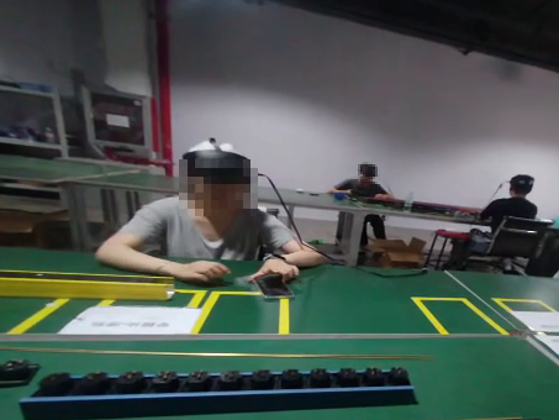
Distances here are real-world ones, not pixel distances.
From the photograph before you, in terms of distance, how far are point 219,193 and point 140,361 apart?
2.769ft

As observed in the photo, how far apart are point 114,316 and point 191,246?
22.95 inches

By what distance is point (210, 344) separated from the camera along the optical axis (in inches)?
28.88

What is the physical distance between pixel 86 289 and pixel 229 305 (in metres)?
0.306

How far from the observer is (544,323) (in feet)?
2.877

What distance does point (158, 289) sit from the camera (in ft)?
3.443

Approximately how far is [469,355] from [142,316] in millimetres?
724

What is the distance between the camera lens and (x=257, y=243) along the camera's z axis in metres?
1.606

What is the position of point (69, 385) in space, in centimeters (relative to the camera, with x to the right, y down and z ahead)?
(-27.9, 32.1, 58.9)

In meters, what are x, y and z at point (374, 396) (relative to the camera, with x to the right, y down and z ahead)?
(0.137, 0.389, 0.544)

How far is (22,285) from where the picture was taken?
3.463 ft

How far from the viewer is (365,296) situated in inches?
41.53

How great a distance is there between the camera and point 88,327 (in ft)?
2.863

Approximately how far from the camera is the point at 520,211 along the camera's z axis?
3.185 metres

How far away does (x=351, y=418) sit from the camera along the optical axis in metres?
0.516

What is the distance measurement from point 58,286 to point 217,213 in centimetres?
57.4

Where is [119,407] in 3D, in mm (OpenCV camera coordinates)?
(-220, 364, 569)
